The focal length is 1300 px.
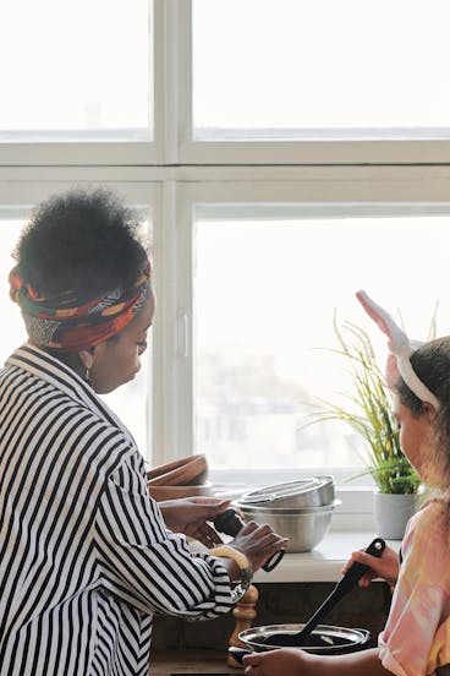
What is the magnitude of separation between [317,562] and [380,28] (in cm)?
109

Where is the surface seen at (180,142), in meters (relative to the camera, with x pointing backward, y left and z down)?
(-2.62, 0.09, -0.40)

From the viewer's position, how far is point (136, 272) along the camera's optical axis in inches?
72.3

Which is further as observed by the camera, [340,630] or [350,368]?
[350,368]

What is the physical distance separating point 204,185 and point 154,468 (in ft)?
1.90

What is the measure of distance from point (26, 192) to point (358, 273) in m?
0.70

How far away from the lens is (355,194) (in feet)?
8.69

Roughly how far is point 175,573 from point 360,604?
0.86m

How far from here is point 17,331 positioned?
2.68 m

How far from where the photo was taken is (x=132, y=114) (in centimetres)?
265

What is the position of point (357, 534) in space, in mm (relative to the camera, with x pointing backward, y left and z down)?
(-2699, -268, 395)

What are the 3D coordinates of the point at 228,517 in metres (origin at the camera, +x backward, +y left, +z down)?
(-2.13, 0.00, 0.29)

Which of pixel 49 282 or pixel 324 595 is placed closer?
pixel 49 282

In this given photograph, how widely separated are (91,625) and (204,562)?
0.20 meters

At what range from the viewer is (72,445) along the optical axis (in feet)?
5.45

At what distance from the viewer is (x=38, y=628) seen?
1668mm

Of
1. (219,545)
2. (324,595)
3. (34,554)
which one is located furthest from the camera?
(324,595)

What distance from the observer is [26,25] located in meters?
2.63

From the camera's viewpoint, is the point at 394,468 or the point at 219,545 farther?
the point at 394,468

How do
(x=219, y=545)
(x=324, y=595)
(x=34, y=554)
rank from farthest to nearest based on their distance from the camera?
1. (x=324, y=595)
2. (x=219, y=545)
3. (x=34, y=554)

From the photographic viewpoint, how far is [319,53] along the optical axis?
267cm

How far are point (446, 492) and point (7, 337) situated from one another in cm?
111

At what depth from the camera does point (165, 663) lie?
2407 mm
